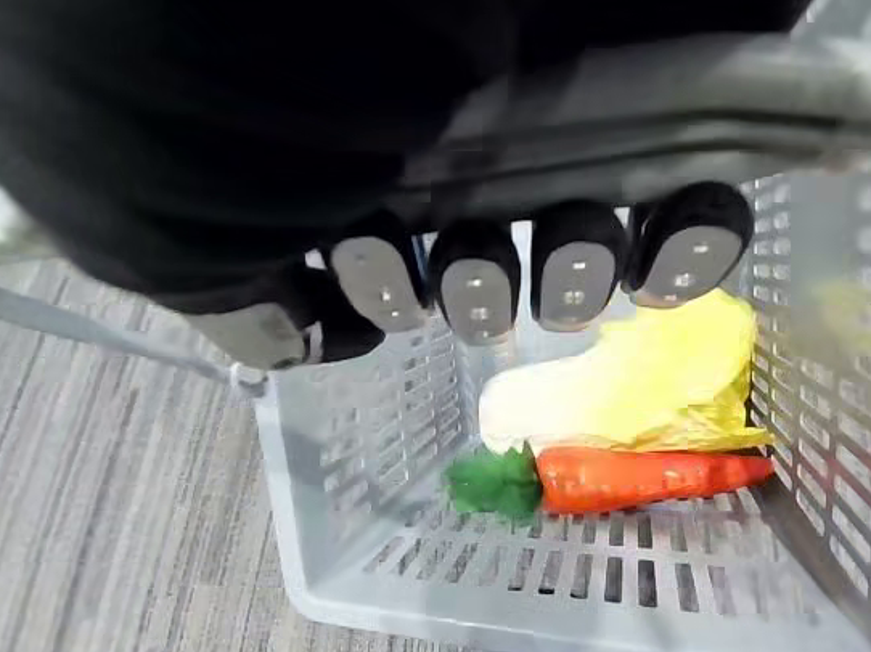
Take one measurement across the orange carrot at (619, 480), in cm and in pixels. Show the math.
Real span ≈ 14.2 cm
Edges: (540, 480), (765, 480)
Apparent span = 765 - 540 = 225 px
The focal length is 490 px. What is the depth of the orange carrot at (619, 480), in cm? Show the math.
Distance = focal length * real span / apparent span = 490 * 14.2 / 225 = 30.9 cm
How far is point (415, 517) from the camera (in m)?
0.312
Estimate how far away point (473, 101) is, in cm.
6.2
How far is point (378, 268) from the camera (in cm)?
8.6
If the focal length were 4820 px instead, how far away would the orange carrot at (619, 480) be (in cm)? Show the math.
Distance = focal length * real span / apparent span = 4820 * 14.2 / 225 = 304.2 cm
